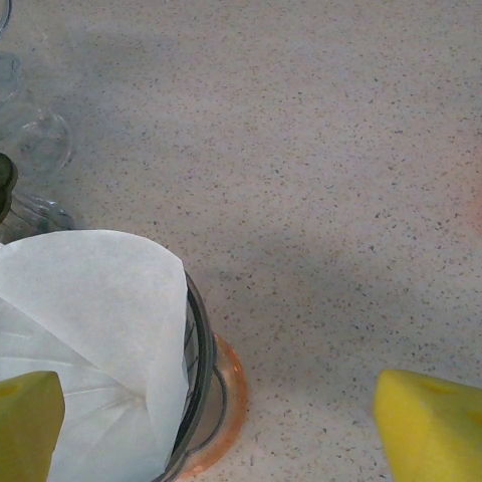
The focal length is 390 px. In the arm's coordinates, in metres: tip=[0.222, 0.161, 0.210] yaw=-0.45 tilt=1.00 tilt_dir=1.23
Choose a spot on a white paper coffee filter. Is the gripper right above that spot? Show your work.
White paper coffee filter: pixel (59, 341)
Going straight down, the gripper lands at: (265, 446)
Offset right in the picture ≈ -0.075 m
Offset up in the picture ≈ 0.031 m
Picture right, in the arm's axes = (cos(yaw), sin(yaw)) = (cos(-0.45), sin(-0.45)) = (0.900, -0.435)
Picture up, in the arm's axes = (-sin(yaw), cos(yaw)) = (0.435, 0.900)
Move = offset right × picture right + offset up × picture up = -0.075 × (0.900, -0.435) + 0.031 × (0.435, 0.900) = (-0.054, 0.061) m
Target = tip + move = (0.222, 0.161) + (-0.054, 0.061) = (0.168, 0.222) m
Distance to move = √((-0.054)² + 0.061²) = 0.081 m
Lined up (within 0.02 m)? 0.081 ≥ 0.02, so no
